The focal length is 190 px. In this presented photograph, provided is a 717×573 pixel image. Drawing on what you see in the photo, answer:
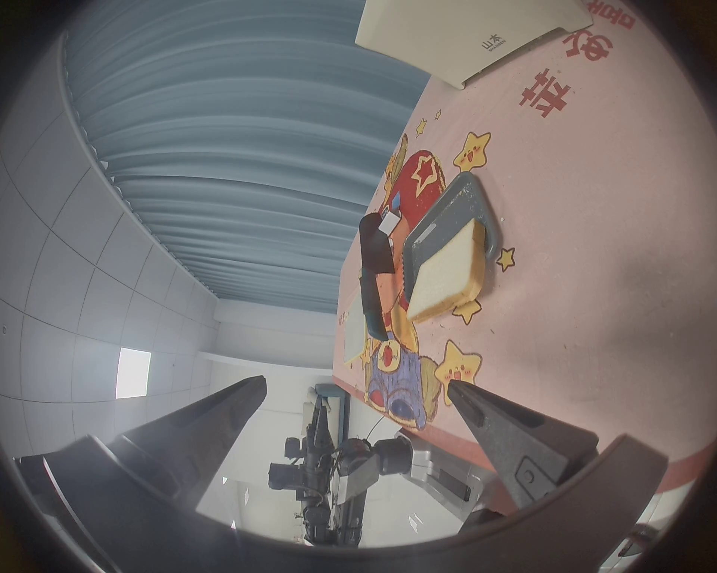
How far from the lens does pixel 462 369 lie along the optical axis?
16.0cm

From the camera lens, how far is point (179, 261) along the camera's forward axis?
2068 mm

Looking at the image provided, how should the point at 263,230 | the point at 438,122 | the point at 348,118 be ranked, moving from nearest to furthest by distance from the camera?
the point at 438,122 < the point at 348,118 < the point at 263,230

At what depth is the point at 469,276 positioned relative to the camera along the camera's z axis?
0.433 ft

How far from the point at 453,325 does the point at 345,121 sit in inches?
39.40

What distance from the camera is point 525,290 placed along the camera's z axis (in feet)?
0.373

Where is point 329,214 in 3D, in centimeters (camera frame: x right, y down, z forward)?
(-20.8, -51.1, 133.6)

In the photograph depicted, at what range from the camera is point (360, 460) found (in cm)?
29.5

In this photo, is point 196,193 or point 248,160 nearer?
point 248,160

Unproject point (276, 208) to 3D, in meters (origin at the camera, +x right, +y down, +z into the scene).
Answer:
(-0.589, -0.556, 1.280)

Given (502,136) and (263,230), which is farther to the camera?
(263,230)

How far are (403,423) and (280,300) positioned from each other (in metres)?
3.482

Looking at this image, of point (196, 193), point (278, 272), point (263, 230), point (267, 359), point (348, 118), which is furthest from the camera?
point (267, 359)

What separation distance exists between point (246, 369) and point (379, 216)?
4103mm

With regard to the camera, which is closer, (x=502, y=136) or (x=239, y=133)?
(x=502, y=136)

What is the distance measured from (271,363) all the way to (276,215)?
3.148 m

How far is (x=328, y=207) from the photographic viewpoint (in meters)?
1.266

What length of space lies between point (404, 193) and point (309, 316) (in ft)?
12.444

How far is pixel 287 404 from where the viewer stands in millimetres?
3295

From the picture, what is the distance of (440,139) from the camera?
0.238 metres

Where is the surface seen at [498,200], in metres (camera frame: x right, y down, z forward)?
(0.127, -0.077, 0.143)

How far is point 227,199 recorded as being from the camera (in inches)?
46.08

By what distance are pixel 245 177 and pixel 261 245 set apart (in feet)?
2.773
